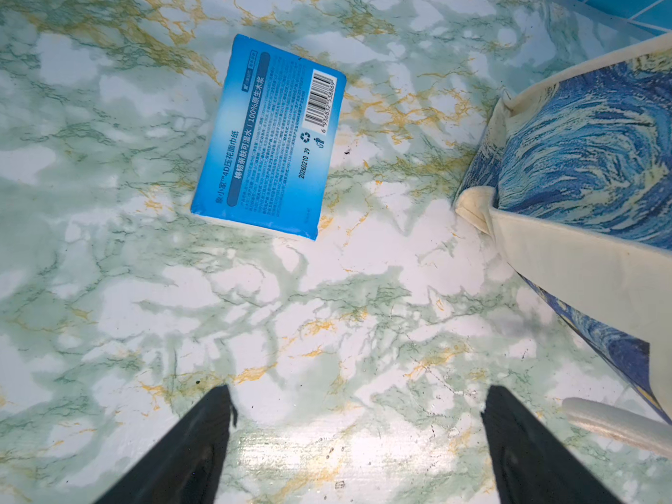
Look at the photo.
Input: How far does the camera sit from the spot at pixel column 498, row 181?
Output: 305 millimetres
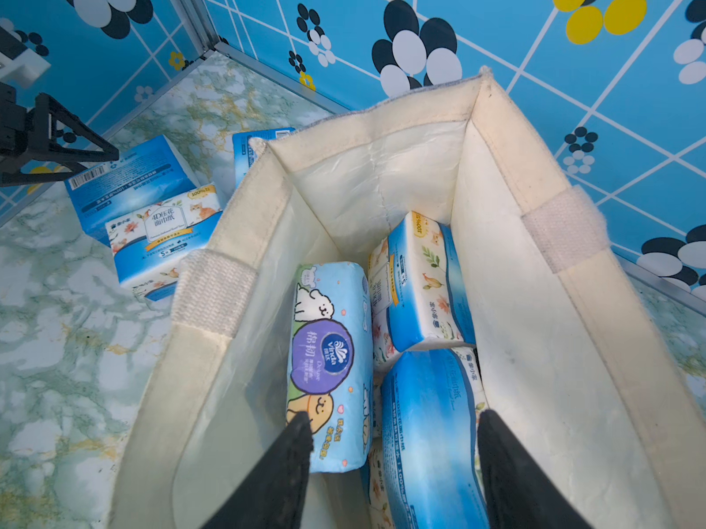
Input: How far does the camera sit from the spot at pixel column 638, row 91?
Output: 287 millimetres
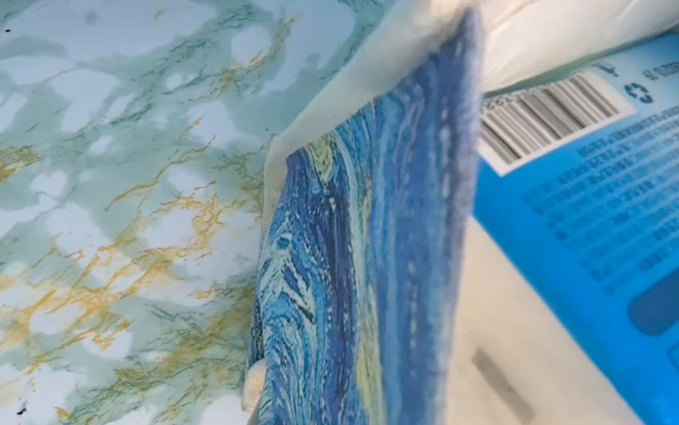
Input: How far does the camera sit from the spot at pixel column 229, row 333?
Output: 330 millimetres
